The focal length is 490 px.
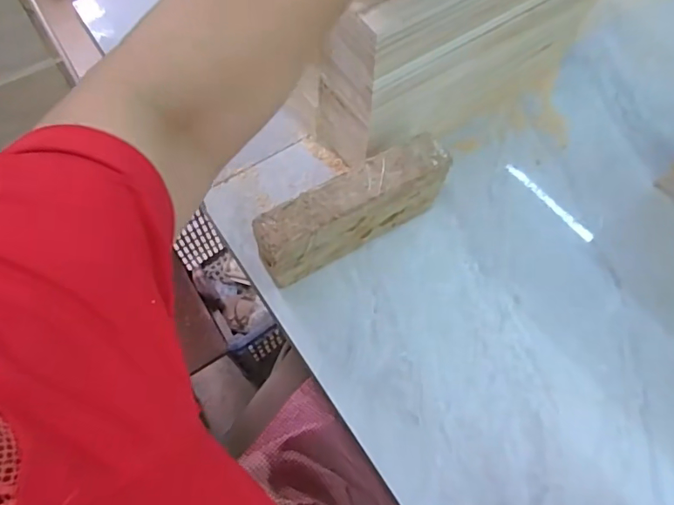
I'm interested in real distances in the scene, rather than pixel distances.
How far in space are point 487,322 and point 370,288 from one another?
0.130 m

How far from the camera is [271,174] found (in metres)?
0.612

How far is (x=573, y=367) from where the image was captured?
0.509m

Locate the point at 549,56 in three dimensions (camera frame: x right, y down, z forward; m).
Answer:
(0.270, -0.250, 0.631)

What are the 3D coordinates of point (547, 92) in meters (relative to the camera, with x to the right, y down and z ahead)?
(0.275, -0.210, 0.650)

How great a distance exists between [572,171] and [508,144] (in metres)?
0.082

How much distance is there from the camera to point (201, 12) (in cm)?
23.6

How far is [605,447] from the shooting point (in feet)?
1.570

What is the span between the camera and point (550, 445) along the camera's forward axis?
0.475 metres

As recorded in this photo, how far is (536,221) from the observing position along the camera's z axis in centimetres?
57.6

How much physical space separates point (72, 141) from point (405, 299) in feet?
1.320

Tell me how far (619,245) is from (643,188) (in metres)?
0.089

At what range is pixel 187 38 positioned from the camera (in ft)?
0.761

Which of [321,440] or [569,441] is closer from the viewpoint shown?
[569,441]

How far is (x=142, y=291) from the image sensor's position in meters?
0.182

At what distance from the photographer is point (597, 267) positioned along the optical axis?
0.559m

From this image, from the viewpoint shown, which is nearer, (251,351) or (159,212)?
(159,212)

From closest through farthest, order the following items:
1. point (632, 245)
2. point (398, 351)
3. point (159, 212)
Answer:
point (159, 212) → point (398, 351) → point (632, 245)

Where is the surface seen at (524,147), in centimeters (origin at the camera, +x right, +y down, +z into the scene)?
(23.8, -13.3, 63.0)

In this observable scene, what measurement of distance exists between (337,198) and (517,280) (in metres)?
0.228

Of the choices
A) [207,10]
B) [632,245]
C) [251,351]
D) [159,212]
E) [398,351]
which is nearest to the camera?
[159,212]

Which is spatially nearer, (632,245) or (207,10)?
(207,10)

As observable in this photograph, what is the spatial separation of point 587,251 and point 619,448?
0.211 meters
